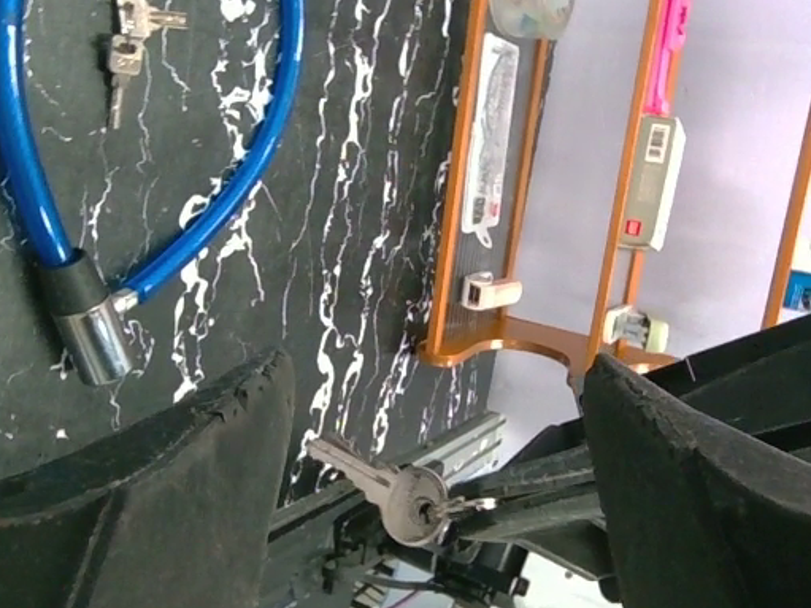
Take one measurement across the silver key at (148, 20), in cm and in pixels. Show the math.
Real span ≈ 2.9 cm
Edges: (116, 10), (175, 29)
Span in pixels = √((175 - 116)² + (29 - 10)²) = 62 px
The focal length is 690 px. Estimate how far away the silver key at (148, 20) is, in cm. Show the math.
Depth = focal length × real span / span in pixels = 690 × 2.9 / 62 = 32.3 cm
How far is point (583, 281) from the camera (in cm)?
85.4
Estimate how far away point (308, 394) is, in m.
0.496
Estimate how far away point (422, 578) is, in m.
0.709
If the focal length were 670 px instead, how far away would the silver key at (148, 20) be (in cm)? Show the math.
Depth = focal length × real span / span in pixels = 670 × 2.9 / 62 = 31.3 cm
